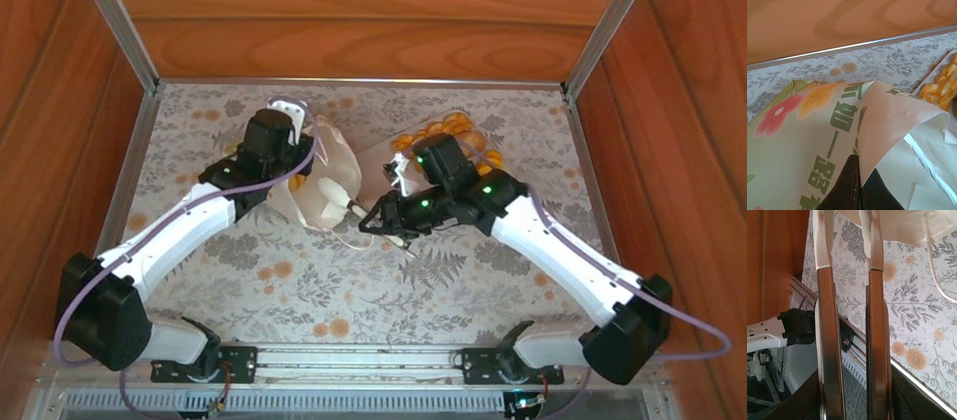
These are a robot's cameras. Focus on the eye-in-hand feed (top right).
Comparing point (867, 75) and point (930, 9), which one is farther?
point (930, 9)

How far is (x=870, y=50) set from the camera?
480mm

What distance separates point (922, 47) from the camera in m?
0.489

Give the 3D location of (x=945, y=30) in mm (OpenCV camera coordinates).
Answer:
(307, -245, 545)

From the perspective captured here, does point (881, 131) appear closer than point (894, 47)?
Yes

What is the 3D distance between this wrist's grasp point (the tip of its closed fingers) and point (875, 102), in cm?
4.6

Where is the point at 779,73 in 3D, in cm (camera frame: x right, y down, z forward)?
(-18.4, -7.9, 43.5)

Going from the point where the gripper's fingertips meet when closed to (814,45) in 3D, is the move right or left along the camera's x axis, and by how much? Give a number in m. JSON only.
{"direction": "left", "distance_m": 0.109}

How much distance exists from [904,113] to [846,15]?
42.4cm

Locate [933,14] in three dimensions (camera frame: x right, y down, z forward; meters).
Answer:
(0.254, -0.281, 0.519)

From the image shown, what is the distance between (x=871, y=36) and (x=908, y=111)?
0.472 metres

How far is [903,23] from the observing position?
0.513 metres

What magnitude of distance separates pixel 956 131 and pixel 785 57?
47.1 cm

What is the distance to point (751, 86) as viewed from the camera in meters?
0.414

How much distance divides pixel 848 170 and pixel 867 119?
0.047 metres

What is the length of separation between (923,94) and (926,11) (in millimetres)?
294

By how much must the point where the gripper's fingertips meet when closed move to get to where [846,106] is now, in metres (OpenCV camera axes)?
(-0.009, -0.032, 0.072)

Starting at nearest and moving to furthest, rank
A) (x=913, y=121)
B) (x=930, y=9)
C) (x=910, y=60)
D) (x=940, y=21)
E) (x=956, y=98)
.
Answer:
(x=913, y=121), (x=956, y=98), (x=910, y=60), (x=930, y=9), (x=940, y=21)

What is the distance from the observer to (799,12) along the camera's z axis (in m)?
0.405

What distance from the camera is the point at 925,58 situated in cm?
46.3

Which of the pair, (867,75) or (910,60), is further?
(910,60)

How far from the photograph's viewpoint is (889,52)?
476 mm

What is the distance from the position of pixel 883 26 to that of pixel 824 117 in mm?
422

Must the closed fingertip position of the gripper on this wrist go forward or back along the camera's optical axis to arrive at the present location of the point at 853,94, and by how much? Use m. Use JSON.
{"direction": "forward", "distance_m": 0.073}

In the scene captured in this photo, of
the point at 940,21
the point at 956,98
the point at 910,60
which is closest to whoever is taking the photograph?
the point at 956,98

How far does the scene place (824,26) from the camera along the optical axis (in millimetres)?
451

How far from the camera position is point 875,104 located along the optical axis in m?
0.121
